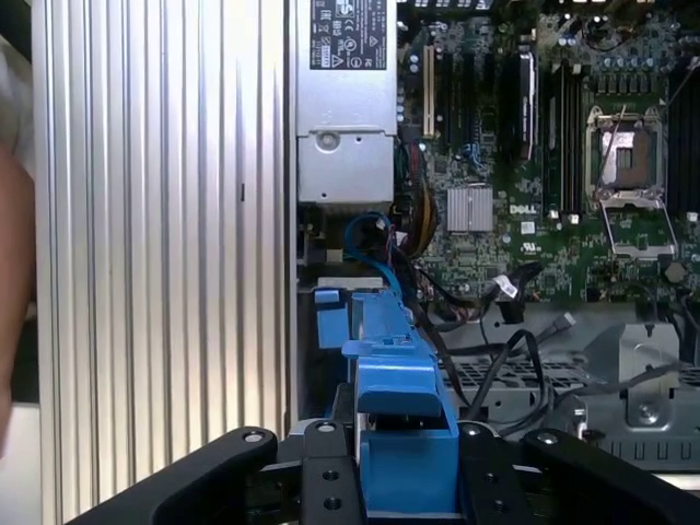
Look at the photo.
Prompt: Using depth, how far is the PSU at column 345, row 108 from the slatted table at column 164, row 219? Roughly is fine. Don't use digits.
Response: two hundred sixty-six millimetres

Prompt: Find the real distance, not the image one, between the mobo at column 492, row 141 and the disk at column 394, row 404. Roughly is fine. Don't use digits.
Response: three hundred seventy-seven millimetres

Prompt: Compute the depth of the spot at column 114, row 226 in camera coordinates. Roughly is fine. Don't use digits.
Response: four hundred fifty-four millimetres

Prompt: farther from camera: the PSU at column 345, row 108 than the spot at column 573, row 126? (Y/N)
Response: N

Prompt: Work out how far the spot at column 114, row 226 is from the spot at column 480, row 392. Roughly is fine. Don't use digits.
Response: four hundred two millimetres

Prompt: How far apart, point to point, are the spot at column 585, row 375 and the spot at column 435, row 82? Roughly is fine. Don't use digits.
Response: three hundred six millimetres

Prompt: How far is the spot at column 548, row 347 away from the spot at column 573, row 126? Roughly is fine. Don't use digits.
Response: two hundred twenty millimetres

